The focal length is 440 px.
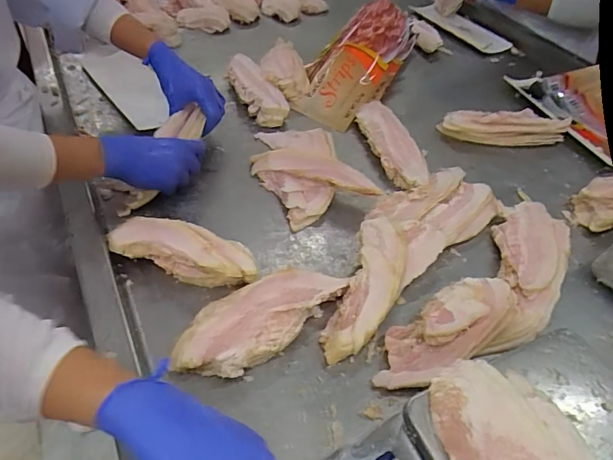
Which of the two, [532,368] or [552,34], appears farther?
[552,34]

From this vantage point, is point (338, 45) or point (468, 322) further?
point (338, 45)

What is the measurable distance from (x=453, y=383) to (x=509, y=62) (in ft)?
3.142

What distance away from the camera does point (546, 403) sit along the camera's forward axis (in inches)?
13.48

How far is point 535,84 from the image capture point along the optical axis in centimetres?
90.9

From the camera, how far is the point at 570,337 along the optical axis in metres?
0.404

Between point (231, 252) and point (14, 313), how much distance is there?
247 mm

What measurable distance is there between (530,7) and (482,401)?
3.655ft

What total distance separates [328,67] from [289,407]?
2.167ft

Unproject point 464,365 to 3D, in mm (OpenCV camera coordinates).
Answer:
(129, 111, 361)

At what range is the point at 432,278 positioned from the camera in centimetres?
57.9

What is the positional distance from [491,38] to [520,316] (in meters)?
0.875

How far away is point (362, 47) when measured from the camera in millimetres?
879

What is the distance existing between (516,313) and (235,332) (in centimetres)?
32.0

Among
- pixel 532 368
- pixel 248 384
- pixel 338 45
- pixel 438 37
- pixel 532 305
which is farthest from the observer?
pixel 438 37

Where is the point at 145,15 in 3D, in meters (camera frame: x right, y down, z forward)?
(-0.359, -0.478, 0.982)

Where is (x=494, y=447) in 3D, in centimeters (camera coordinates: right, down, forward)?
(13.3, 15.3, 31.1)

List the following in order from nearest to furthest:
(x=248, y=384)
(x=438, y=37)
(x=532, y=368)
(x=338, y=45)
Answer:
1. (x=532, y=368)
2. (x=248, y=384)
3. (x=338, y=45)
4. (x=438, y=37)

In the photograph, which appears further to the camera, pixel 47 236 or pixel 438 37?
pixel 438 37

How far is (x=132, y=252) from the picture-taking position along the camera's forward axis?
1.721 feet

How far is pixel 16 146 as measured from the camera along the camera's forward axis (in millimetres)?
452

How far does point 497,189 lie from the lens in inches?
28.15

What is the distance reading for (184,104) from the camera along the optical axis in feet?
2.217
